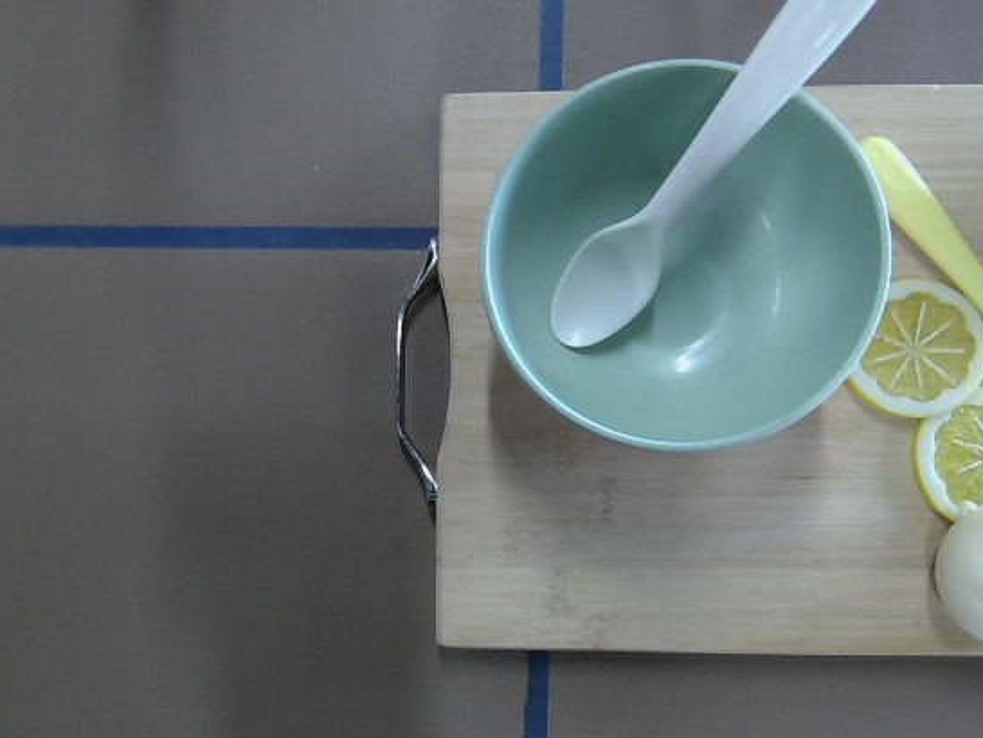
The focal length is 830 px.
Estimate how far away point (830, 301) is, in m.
0.294
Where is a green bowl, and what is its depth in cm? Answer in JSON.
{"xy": [764, 314], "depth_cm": 31.9}
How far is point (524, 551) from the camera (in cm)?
35.0
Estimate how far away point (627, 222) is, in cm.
30.6
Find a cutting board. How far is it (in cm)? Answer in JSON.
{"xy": [784, 544], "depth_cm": 34.6}
